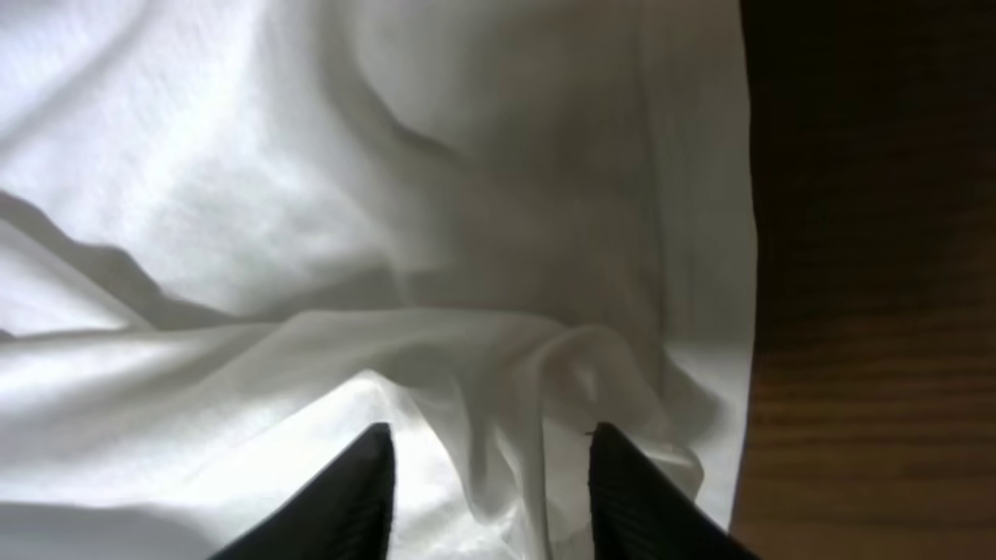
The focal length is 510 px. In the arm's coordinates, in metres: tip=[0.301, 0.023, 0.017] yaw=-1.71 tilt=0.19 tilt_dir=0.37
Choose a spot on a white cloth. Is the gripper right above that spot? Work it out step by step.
White cloth: pixel (375, 210)
Going straight down, the gripper lands at: (502, 405)
Offset right in the picture ≈ -0.028 m
Offset up in the picture ≈ 0.044 m
Picture right, in the arm's axes = (cos(yaw), sin(yaw)) = (cos(-1.71), sin(-1.71)) = (-0.139, -0.990)
Picture up, in the arm's axes = (-sin(yaw), cos(yaw)) = (0.990, -0.139)
Move = offset right × picture right + offset up × picture up = -0.028 × (-0.139, -0.990) + 0.044 × (0.990, -0.139) = (0.047, 0.022) m
Target = tip + move = (0.301, 0.023) + (0.047, 0.022) = (0.348, 0.045) m
Length of the move = √(0.047² + 0.022²) = 0.052 m
Lined up (within 0.02 m)? 0.052 ≥ 0.02, so no
